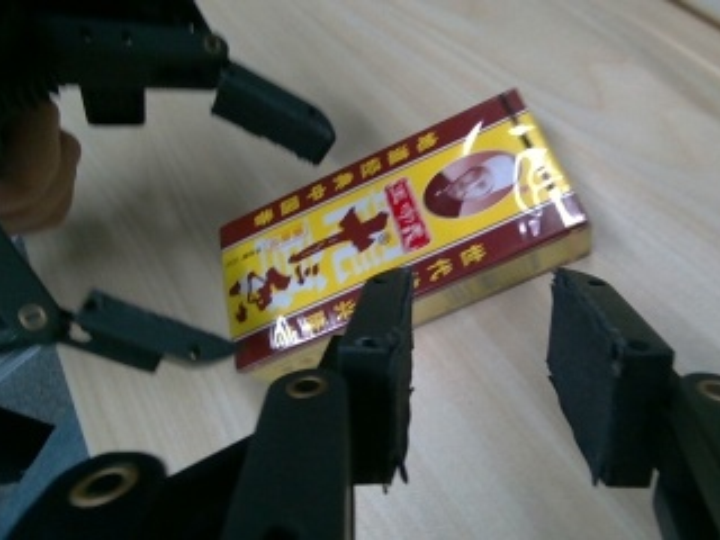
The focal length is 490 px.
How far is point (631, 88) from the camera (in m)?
0.181
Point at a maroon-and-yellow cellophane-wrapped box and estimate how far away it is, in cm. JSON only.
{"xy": [455, 208], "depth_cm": 15.6}
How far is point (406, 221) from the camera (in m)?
0.159
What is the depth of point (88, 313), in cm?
12.7
